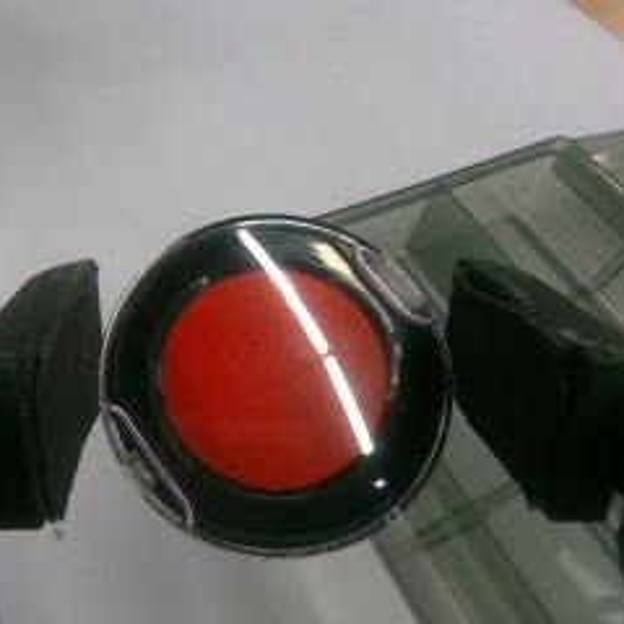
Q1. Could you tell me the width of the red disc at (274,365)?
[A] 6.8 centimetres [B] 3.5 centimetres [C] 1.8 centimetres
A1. [B]

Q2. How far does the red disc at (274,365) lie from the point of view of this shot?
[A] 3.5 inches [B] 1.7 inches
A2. [A]

